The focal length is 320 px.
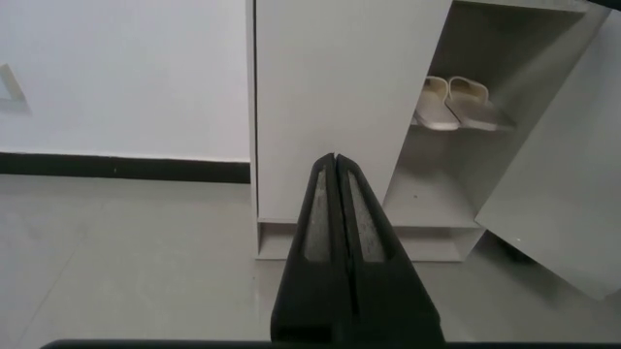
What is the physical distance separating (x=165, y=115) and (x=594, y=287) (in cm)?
99.1

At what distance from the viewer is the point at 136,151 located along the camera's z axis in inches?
34.02

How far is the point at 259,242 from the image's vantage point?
2.349 feet

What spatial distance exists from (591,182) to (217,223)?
779mm

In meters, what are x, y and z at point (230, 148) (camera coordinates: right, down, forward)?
(-0.217, -0.079, 0.877)

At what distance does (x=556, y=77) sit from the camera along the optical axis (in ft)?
1.753

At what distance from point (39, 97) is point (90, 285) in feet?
1.546

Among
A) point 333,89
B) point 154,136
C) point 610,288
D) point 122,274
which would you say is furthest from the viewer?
point 154,136

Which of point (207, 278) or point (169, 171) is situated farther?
point (169, 171)

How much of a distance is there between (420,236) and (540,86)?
17.50 inches

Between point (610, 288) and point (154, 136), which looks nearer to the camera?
point (610, 288)

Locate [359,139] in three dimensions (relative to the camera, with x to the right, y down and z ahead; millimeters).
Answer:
(84, -63, 527)

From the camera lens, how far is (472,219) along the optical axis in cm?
73.0

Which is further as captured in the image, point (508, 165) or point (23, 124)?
point (23, 124)

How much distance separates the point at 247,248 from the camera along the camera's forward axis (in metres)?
0.777

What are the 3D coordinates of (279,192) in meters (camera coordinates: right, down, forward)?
(-0.054, 0.028, 0.588)

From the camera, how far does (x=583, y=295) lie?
77.5 cm

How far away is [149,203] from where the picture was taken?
2.787 feet

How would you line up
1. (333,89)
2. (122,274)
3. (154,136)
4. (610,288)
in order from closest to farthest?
(333,89) → (610,288) → (122,274) → (154,136)

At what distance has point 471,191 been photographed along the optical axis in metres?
0.774

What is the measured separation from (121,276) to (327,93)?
1.986ft

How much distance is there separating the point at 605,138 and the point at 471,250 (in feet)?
1.247

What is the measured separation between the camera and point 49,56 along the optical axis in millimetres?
700
